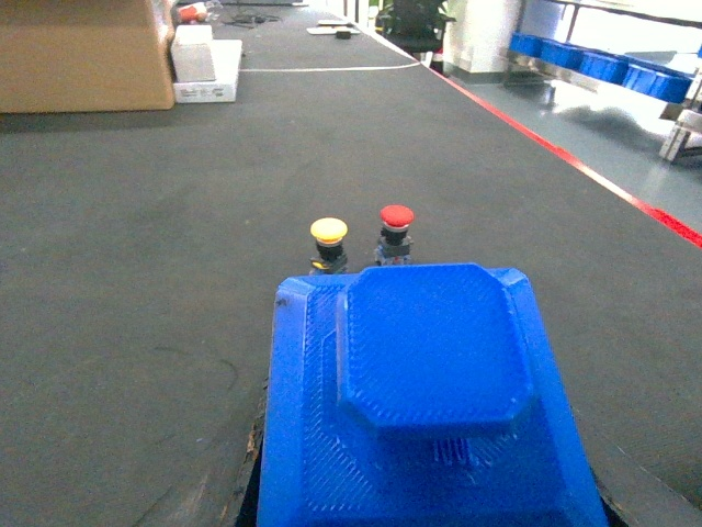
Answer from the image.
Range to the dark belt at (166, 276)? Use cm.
54.2 cm

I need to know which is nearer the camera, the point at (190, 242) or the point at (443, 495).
the point at (443, 495)

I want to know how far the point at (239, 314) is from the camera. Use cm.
48.9 cm

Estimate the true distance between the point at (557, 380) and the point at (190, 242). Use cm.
59.5 cm

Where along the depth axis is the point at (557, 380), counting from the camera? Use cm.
7.3 cm

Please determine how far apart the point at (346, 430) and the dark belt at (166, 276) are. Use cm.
53.4 cm

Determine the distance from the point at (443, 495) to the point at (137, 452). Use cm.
37.0 cm

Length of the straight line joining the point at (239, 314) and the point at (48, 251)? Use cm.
29.5 cm

